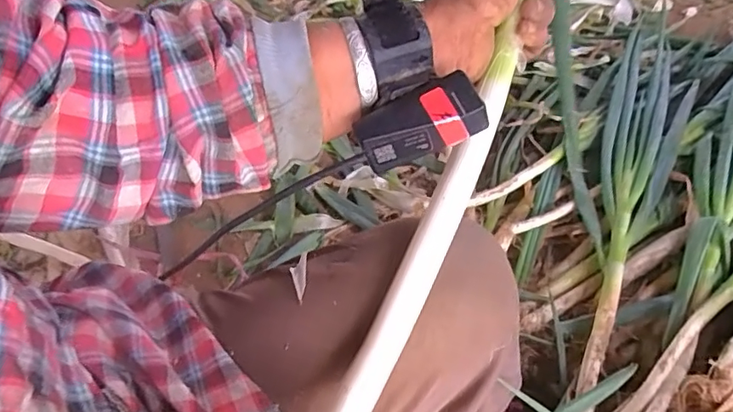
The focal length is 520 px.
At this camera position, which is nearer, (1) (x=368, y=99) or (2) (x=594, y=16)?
(1) (x=368, y=99)

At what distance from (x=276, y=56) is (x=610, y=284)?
58.1 cm

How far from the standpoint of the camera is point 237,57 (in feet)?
0.804

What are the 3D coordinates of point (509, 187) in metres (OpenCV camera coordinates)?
(0.224, -0.029, 0.809)

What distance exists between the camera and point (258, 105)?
252mm

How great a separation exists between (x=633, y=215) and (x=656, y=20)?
565 mm

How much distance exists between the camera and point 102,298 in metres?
0.326

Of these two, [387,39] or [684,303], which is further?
[684,303]

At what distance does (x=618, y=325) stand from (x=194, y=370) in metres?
0.562

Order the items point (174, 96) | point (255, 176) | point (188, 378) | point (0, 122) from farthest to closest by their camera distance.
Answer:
1. point (188, 378)
2. point (255, 176)
3. point (174, 96)
4. point (0, 122)

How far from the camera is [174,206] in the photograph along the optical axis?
26.7 cm

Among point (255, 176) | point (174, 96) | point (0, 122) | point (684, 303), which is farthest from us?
point (684, 303)

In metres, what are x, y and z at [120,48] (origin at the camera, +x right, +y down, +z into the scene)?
(-0.114, -0.073, 0.240)

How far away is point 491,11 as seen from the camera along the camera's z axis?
272mm

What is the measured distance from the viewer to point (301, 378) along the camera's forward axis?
0.942ft

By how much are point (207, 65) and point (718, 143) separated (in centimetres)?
82.6

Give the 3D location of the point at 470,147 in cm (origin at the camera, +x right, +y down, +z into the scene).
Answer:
(5.4, -3.0, 26.7)

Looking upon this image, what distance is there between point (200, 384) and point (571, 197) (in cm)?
66.1

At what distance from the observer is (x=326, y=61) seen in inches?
10.47

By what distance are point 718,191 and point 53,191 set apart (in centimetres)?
81.4

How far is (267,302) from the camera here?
1.011ft

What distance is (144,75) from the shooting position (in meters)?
0.241

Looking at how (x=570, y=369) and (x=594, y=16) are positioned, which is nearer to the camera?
(x=570, y=369)
